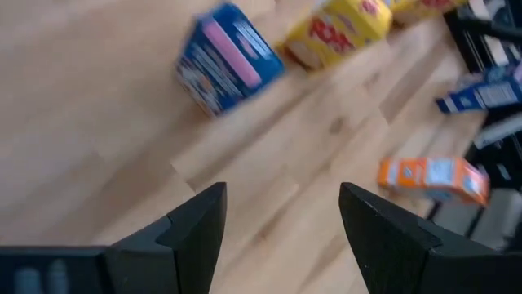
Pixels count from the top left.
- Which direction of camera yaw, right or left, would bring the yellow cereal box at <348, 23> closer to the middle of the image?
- Right
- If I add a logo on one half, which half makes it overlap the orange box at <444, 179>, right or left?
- Right
